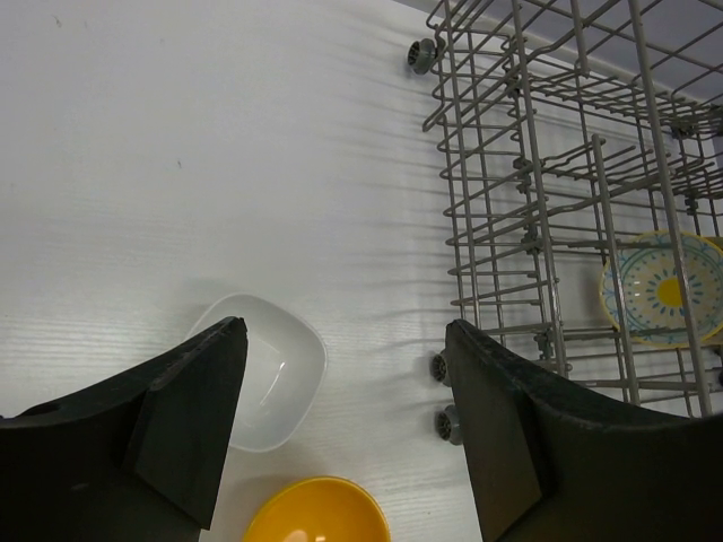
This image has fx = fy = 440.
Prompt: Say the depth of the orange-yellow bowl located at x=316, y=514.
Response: ~33.1cm

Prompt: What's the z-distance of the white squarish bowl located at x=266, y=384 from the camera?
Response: ~35.6cm

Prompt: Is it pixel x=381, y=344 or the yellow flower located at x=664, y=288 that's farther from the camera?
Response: the yellow flower located at x=664, y=288

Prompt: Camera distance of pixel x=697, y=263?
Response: ~45.9cm

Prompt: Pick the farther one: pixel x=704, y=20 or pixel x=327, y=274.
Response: pixel x=704, y=20

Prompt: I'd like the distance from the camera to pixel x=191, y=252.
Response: ~35.9cm

